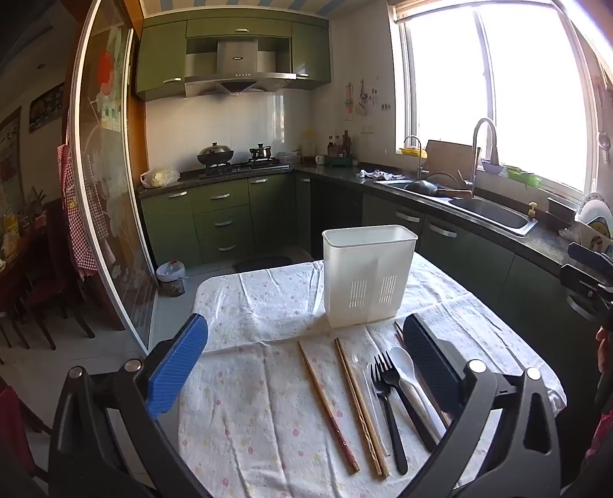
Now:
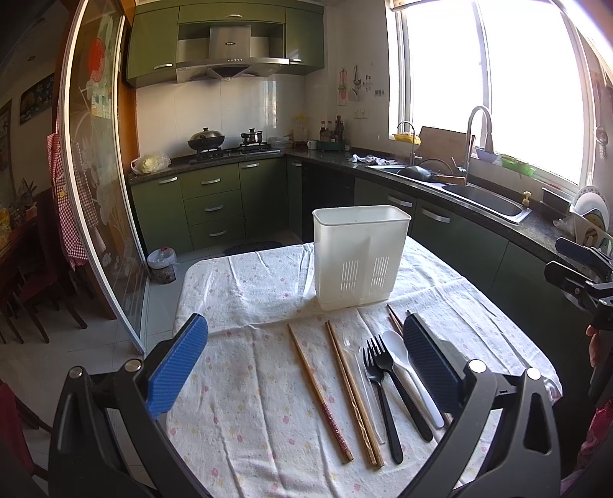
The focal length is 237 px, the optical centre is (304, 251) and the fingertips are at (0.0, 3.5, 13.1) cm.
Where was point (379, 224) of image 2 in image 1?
[387, 244]
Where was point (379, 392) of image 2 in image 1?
[385, 406]
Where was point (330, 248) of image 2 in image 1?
[339, 268]
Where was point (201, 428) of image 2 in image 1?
[213, 440]
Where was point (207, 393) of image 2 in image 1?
[219, 407]
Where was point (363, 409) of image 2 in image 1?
[370, 422]
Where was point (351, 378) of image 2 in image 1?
[359, 393]
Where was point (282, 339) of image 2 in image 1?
[292, 355]
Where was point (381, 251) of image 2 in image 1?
[388, 270]
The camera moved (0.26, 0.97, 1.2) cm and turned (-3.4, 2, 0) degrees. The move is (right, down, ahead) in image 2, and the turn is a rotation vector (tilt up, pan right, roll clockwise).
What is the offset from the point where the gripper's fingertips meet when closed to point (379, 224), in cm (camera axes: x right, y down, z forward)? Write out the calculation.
Match in image 1: (387, 244)
Lens distortion: small
Corrected for the turn = (387, 244) rotated by (3.4, -2, 0) degrees = (378, 230)
Shift in y = 230 - 224 = 6 px, too small to triangulate
Estimated depth ≈ 32.1 cm
Right of the camera ≈ 10.6 cm
Down from the camera ≈ -3.8 cm
From the fingertips = (right, down, depth) - fingertips = (10.6, -3.8, 32.1) - (0.0, 3.5, 13.1) = (10.6, -7.3, 19.0) cm
Between the fingers? no
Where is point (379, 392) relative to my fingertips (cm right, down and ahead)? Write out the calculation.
Match in image 1: (385, 406)
Lens distortion: too large to triangulate
Estimated depth ≈ 25.1 cm
Right of the camera ≈ 9.5 cm
Down from the camera ≈ 17.9 cm
From the fingertips = (right, down, depth) - fingertips = (9.5, 17.9, 25.1) - (0.0, 3.5, 13.1) = (9.5, 14.4, 12.0) cm
Between the fingers? no
